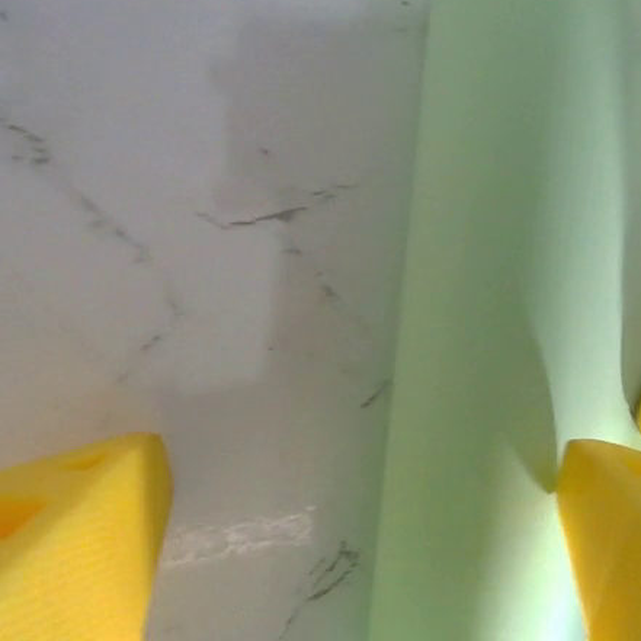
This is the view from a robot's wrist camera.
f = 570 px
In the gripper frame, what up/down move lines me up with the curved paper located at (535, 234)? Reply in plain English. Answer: The gripper's vertical error to the curved paper located at (535, 234), expressed in its own frame, is 2.5 cm up.
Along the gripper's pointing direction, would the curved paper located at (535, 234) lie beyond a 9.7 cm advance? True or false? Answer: false
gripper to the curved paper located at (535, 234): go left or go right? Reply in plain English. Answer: The curved paper located at (535, 234) lies to the gripper's right.
